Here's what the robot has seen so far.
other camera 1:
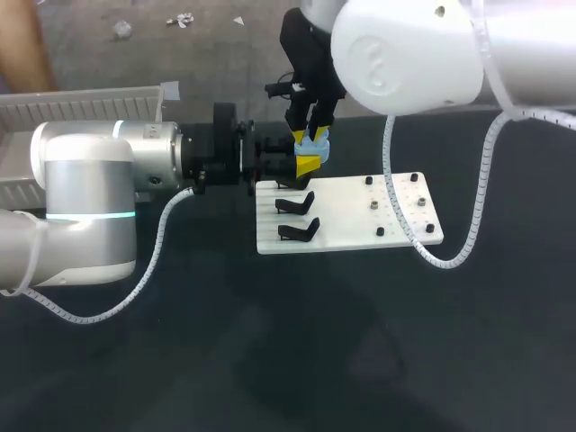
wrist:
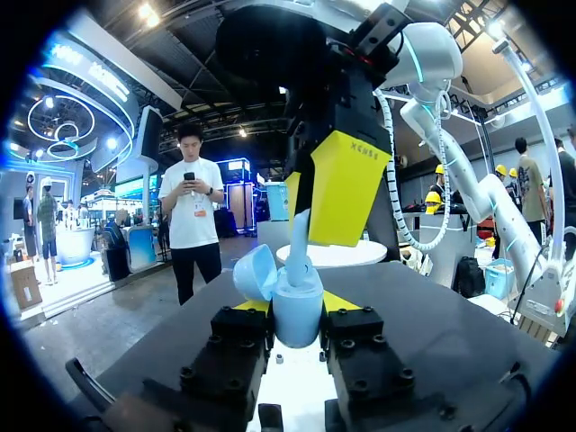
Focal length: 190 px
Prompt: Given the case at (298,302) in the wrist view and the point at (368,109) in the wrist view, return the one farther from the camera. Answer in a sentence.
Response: Depth comparison of the case at (298,302) in the wrist view and the point at (368,109) in the wrist view: the farther is the case at (298,302) in the wrist view.

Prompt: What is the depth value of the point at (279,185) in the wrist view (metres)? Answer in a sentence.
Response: Measured from the camera, the point at (279,185) in the wrist view is 1.5 meters away.

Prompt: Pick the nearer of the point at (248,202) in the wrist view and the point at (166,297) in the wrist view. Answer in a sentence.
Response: Of the point at (248,202) in the wrist view and the point at (166,297) in the wrist view, the camera is closer to the point at (166,297) in the wrist view.

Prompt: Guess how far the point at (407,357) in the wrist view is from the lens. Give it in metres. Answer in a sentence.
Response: Relative to the camera, the point at (407,357) in the wrist view sits at a depth of 0.2 meters.

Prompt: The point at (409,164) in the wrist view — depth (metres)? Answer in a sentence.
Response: The point at (409,164) in the wrist view sits 4.6 meters from the camera.

